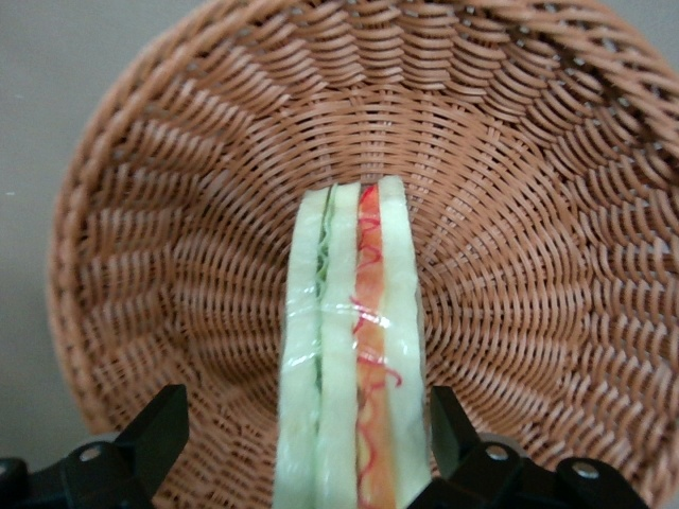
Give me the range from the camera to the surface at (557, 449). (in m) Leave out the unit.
0.212
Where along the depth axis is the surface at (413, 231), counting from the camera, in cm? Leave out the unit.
20.4
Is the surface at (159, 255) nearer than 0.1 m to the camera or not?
no
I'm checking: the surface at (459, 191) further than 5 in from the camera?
yes
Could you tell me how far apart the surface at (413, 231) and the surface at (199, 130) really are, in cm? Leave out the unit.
11.0
